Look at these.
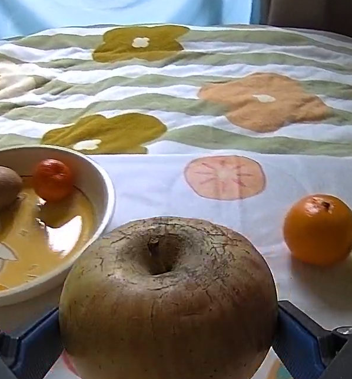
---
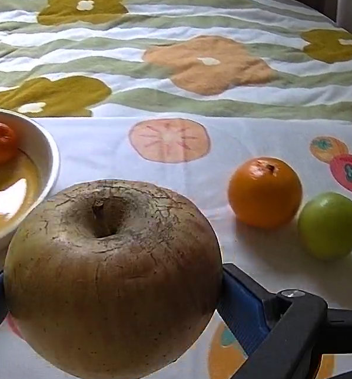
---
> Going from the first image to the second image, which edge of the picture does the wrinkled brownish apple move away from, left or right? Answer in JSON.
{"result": "right"}
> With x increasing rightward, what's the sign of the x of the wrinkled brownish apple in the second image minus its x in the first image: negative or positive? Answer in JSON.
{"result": "negative"}
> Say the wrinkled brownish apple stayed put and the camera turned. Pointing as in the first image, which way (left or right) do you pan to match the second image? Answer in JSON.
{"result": "right"}
